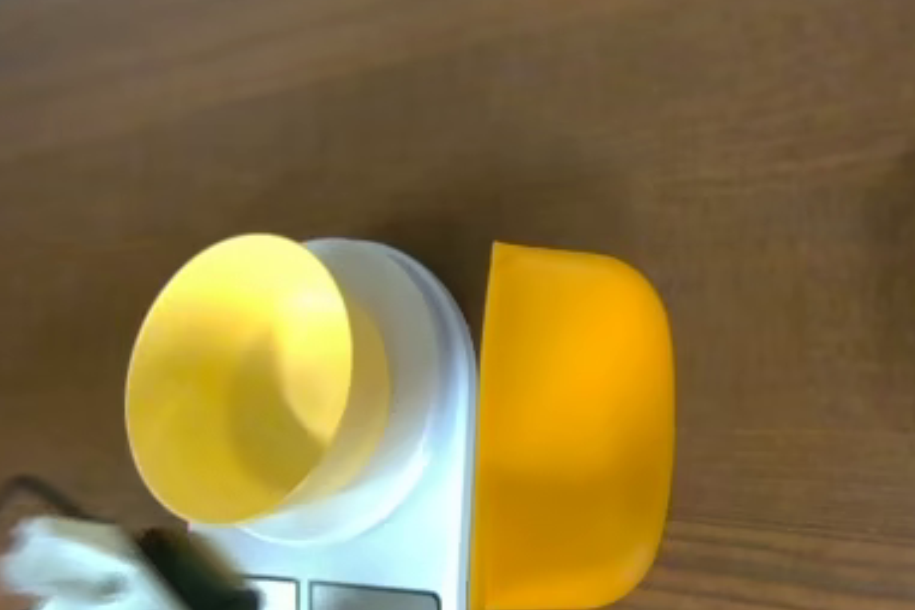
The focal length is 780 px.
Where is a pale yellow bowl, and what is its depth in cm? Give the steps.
Position in the image: (255, 375)
Opposite edges: (208, 251), (291, 500)
Apparent span = √((291 − 208)² + (500 − 251)²) = 262 px
Real span ≈ 11.2 cm
Depth = focal length × real span ÷ apparent span = 780 × 11.2 ÷ 262 = 33.3 cm
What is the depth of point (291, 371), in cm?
35.8
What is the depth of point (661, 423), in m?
0.10
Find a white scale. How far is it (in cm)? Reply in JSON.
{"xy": [351, 558], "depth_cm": 34.6}
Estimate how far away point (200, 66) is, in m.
0.49
